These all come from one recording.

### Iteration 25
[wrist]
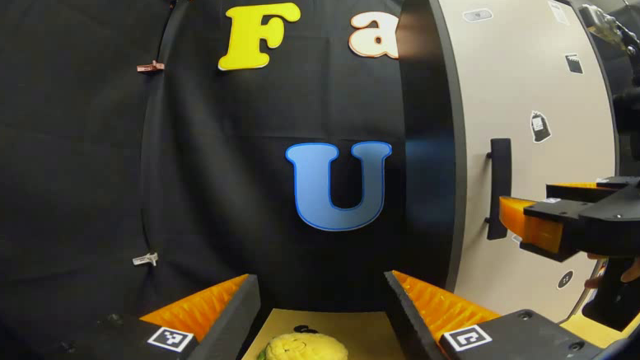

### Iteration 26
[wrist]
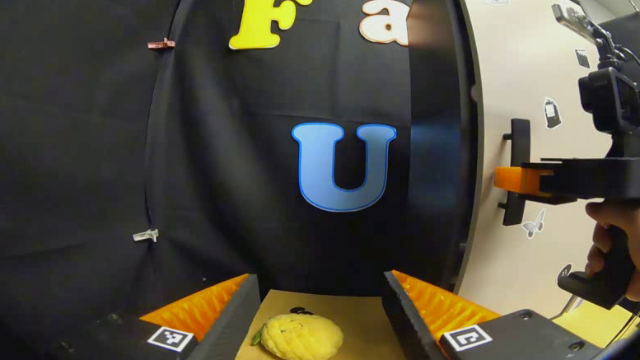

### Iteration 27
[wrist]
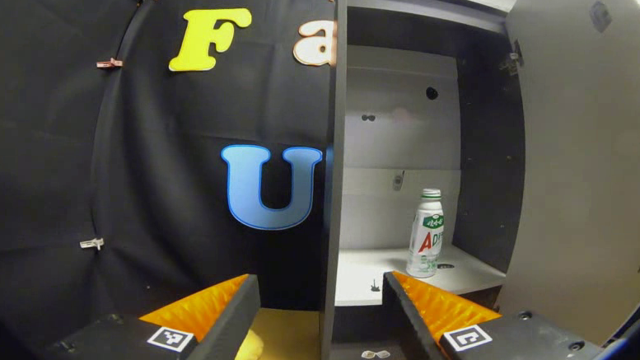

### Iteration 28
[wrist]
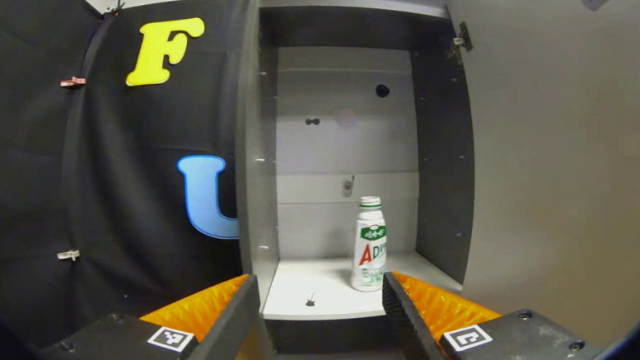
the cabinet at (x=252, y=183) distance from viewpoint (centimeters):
36.3
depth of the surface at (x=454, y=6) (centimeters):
34.4
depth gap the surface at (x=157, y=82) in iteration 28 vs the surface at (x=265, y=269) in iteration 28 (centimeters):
29.5
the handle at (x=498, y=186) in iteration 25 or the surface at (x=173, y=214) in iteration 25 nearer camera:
handle at (x=498, y=186) in iteration 25
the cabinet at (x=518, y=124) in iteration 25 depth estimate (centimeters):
27.2
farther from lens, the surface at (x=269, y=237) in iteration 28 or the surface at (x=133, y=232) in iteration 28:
surface at (x=133, y=232) in iteration 28
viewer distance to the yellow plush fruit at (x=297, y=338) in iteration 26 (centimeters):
48.2
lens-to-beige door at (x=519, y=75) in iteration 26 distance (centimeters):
26.1
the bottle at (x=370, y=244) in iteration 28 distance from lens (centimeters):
44.7
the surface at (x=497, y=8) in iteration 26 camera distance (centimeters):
25.1
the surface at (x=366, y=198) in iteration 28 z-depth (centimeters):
46.3
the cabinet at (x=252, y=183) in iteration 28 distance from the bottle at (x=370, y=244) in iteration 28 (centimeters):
23.6
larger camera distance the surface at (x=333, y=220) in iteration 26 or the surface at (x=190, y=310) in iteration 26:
surface at (x=333, y=220) in iteration 26
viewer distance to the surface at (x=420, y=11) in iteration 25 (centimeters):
33.6
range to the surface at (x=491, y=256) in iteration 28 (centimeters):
32.6
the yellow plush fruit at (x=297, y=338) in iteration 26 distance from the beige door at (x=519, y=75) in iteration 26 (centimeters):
68.3
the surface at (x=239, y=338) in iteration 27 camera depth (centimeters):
10.8
